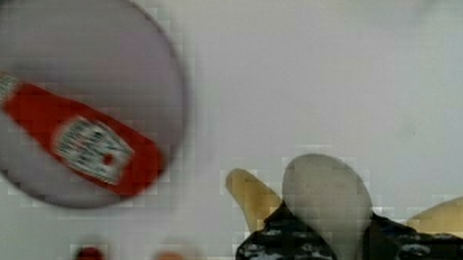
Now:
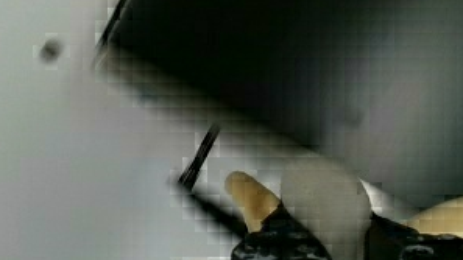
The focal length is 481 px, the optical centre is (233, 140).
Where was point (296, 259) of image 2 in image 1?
on the gripper
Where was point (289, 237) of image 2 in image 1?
on the gripper
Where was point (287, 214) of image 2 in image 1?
on the gripper
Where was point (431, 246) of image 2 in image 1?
on the gripper
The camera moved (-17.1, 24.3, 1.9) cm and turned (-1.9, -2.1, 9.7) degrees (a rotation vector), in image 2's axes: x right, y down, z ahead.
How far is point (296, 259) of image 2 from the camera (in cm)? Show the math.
Same point in image 1: it moves with the camera, so can't triangulate
Depth by eye ≈ 11.8 cm
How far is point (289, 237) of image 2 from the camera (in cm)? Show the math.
Same point in image 1: it moves with the camera, so can't triangulate
Depth by eye ≈ 13.8 cm
